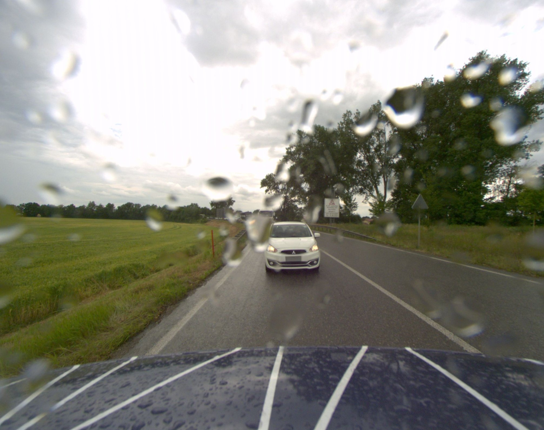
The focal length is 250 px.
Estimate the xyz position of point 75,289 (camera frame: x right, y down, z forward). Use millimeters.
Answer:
(-5821, 2221, 7540)

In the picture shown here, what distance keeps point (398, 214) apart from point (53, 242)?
2332 inches

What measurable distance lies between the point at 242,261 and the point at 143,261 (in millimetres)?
6517

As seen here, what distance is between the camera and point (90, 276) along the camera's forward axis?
9.38 metres

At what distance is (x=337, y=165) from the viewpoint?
237 ft

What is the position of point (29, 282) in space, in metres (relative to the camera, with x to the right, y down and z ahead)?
(-8.30, 2.32, 8.74)

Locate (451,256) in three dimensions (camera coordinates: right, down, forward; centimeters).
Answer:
(780, 180, 1025)

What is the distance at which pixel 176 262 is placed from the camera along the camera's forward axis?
46.0 feet

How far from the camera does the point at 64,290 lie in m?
7.29

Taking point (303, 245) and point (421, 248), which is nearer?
point (303, 245)

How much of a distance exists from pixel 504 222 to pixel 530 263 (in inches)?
1290

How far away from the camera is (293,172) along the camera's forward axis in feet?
233

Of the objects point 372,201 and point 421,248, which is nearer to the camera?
point 421,248

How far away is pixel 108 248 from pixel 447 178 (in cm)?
4748

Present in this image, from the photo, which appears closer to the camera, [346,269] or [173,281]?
[173,281]

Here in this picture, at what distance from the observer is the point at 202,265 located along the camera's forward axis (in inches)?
358

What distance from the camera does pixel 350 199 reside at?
43498mm

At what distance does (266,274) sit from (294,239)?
1.41 metres

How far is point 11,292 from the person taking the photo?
754cm

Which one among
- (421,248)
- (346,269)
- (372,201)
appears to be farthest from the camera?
(372,201)

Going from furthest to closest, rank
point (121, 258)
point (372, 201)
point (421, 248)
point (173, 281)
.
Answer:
point (372, 201) → point (121, 258) → point (421, 248) → point (173, 281)

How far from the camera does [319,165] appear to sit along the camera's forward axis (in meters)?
64.3

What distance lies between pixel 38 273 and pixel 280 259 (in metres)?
11.1
